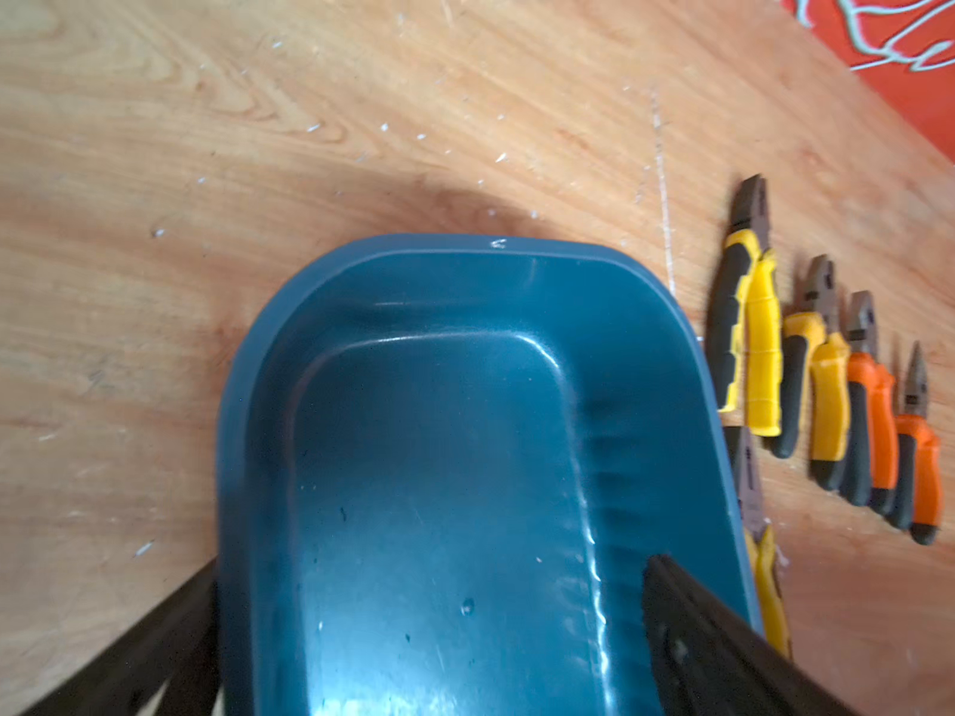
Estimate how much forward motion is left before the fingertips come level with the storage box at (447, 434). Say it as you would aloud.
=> three inches
